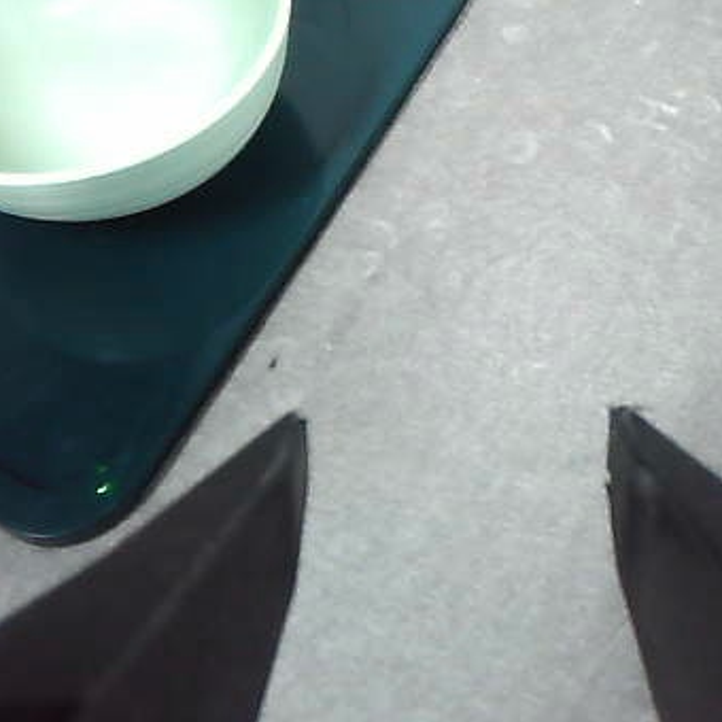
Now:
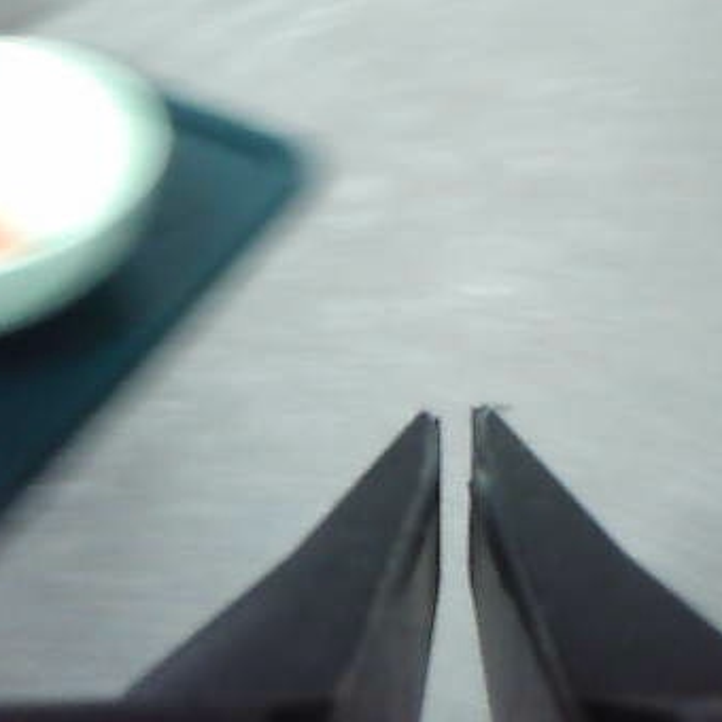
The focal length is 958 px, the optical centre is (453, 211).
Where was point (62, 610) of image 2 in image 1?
hidden
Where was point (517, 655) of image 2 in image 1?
on the gripper
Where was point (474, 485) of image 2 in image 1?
on the gripper
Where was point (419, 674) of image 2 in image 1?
on the gripper
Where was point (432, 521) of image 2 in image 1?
on the gripper
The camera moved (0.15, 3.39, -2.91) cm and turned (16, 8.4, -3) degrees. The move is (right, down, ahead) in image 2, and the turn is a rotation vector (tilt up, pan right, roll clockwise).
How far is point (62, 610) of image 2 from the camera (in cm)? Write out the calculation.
Match in image 1: hidden, so can't triangulate
Depth by eye ≈ 26.8 cm
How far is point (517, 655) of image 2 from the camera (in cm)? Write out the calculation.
Match in image 1: it moves with the camera, so can't triangulate
Depth by eye ≈ 8.4 cm
